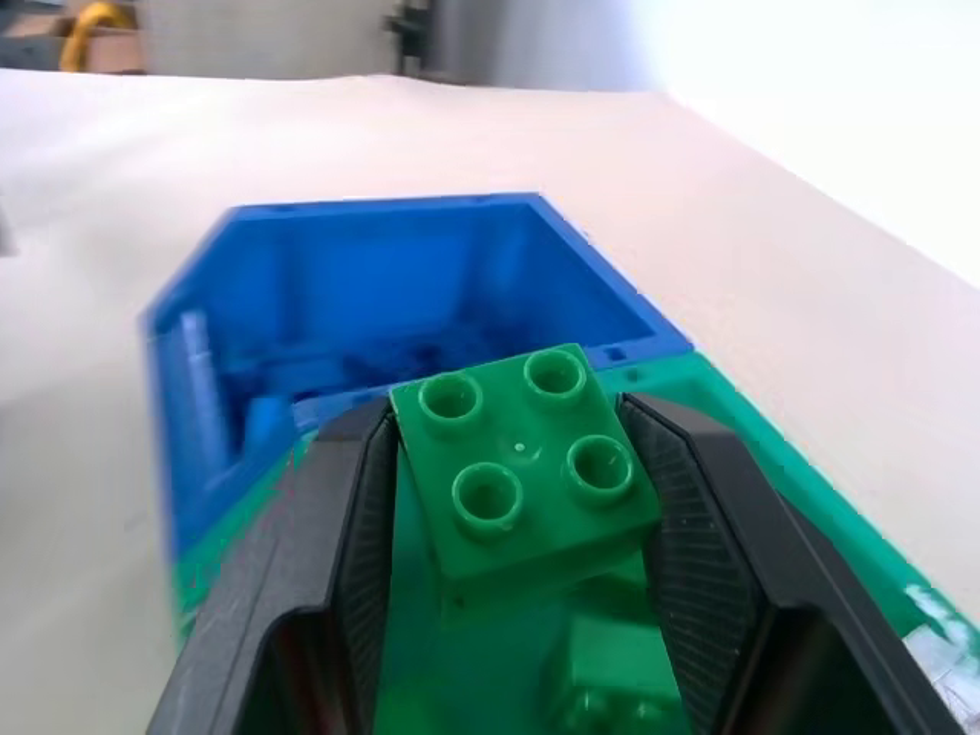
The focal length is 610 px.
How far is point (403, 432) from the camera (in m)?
0.087
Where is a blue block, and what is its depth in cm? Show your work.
Location: (303, 310)
Edges: (156, 402), (578, 233)
Span in pixels = sqrt((578 - 156)**2 + (402 - 233)**2) = 455 px
Actual span ~ 18.0 cm
Distance from the camera = focal length * actual span / span in pixels = 610 * 18.0 / 455 = 24.1 cm
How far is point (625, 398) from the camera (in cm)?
9.2
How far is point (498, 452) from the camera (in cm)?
8.5
